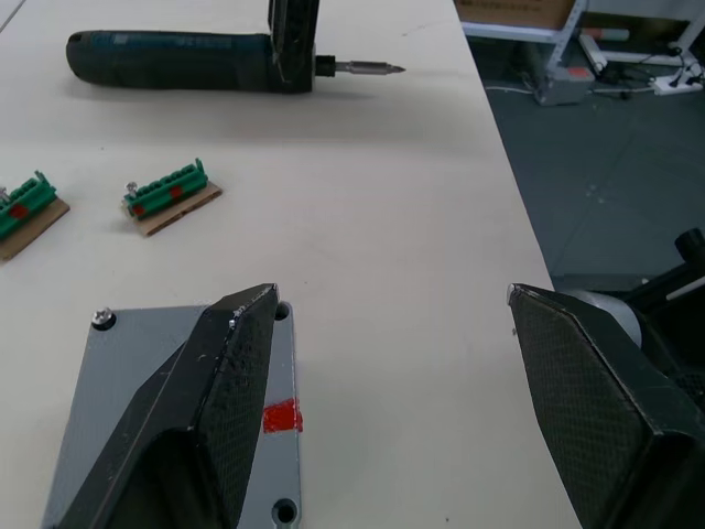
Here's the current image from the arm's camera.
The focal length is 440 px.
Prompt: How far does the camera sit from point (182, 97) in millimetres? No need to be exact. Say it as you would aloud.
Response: three hundred eleven millimetres

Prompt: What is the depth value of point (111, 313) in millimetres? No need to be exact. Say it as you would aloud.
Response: one hundred fifty-one millimetres

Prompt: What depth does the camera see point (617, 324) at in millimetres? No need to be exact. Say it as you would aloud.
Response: seventy-one millimetres

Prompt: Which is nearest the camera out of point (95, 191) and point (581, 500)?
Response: point (581, 500)

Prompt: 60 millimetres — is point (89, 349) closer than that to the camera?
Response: no

